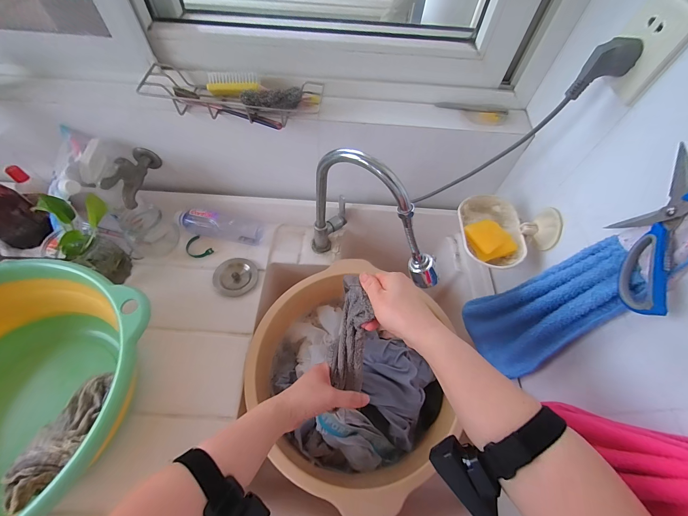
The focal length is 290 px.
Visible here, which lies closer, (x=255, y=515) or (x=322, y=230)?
(x=255, y=515)

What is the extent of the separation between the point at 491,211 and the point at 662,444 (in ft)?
1.154

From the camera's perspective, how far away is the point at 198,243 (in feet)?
2.073

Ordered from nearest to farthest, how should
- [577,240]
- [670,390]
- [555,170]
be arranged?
[670,390] → [577,240] → [555,170]

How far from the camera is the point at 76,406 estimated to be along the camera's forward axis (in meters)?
0.419

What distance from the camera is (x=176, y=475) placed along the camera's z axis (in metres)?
0.267

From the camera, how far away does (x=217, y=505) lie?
10.83 inches

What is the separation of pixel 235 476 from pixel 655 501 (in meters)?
0.377

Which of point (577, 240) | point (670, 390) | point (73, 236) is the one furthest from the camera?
point (73, 236)

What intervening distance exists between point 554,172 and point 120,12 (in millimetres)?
703

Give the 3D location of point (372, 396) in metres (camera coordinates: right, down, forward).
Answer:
(0.049, 0.240, 0.502)

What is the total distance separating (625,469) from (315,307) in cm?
49.6

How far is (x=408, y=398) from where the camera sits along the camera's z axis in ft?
1.614

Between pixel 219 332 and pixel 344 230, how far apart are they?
345 millimetres

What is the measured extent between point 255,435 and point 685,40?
600 millimetres

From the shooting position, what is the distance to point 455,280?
26.51 inches

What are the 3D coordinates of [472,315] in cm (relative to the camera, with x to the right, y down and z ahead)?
(24.4, 11.0, 54.8)

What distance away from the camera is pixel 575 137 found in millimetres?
417

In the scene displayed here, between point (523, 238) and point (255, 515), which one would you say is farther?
point (523, 238)

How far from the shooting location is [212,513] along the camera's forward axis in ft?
0.890

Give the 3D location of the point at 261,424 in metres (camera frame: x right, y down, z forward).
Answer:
(-0.096, 0.192, 0.333)

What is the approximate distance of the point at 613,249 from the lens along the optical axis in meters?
0.322

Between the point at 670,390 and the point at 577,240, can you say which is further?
the point at 577,240
